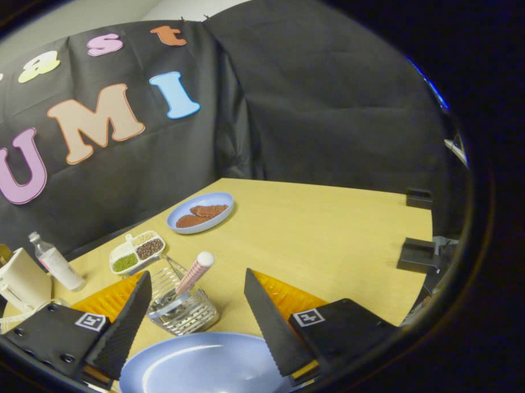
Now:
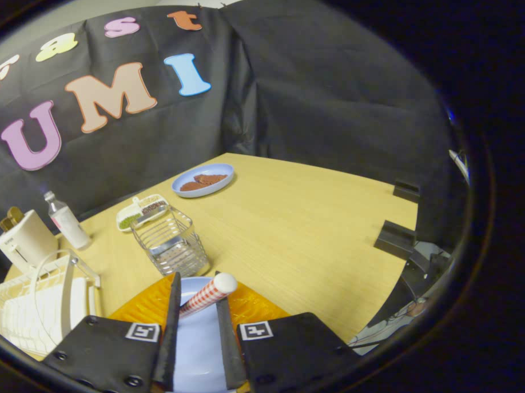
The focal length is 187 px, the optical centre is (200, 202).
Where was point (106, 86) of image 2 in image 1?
[89, 111]
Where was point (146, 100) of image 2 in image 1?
[133, 126]
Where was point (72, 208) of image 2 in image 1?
[61, 248]
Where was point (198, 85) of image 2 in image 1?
[186, 106]
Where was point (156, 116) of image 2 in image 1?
[145, 143]
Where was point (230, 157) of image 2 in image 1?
[227, 184]
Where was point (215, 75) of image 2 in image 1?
[204, 93]
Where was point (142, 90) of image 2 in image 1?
[128, 115]
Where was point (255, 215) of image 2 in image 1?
[264, 252]
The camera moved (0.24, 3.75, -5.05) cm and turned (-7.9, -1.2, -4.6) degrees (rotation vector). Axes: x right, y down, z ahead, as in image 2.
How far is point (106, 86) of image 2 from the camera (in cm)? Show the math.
In image 1: (89, 111)
Lens distortion: too large to triangulate
Depth ≈ 61.2 cm
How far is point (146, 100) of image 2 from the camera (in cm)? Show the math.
In image 1: (133, 126)
Lens distortion: too large to triangulate
Depth ≈ 72.8 cm
